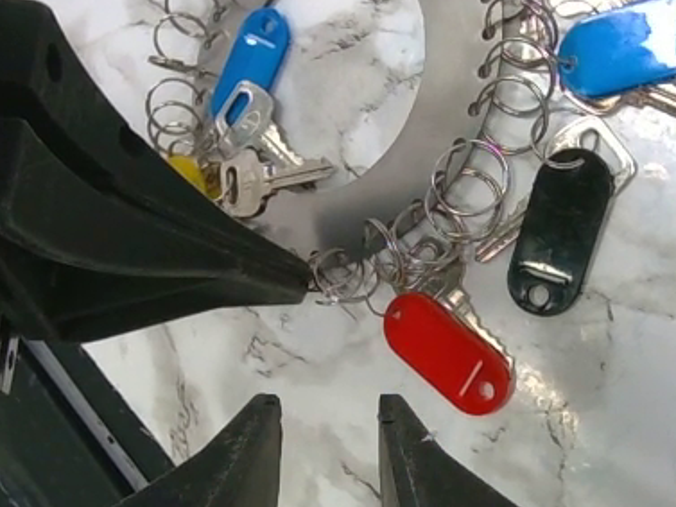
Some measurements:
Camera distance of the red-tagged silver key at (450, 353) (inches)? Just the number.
8.5
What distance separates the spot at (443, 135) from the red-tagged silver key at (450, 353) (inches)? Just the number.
2.7
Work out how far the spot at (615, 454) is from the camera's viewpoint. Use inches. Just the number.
7.4
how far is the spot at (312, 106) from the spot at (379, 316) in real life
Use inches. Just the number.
3.2
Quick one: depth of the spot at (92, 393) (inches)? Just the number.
13.3
